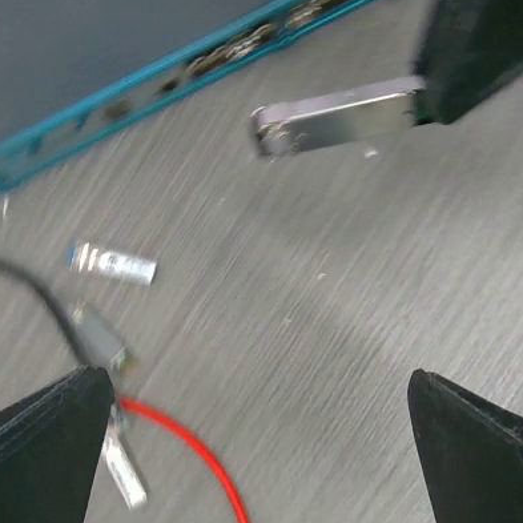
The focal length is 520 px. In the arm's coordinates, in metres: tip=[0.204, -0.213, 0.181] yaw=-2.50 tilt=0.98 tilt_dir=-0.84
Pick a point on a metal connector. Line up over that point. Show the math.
Metal connector: pixel (362, 112)
Where the gripper would land: (295, 371)
Offset right in the image ≈ 0.031 m
Offset up in the image ≈ 0.078 m
Image right, in the arm's axes = (cos(yaw), sin(yaw)) = (cos(-2.50), sin(-2.50)) = (-0.801, -0.598)
Image up, in the arm's axes = (-sin(yaw), cos(yaw)) = (0.598, -0.801)
Move = offset right × image right + offset up × image up = 0.031 × (-0.801, -0.598) + 0.078 × (0.598, -0.801) = (0.022, -0.081) m
New position = tip + move = (0.204, -0.213) + (0.022, -0.081) = (0.226, -0.294) m
Distance to move = √(0.022² + (-0.081)²) = 0.084 m
Lined up to begin with (within 0.02 m)? 0.084 ≥ 0.02, so no
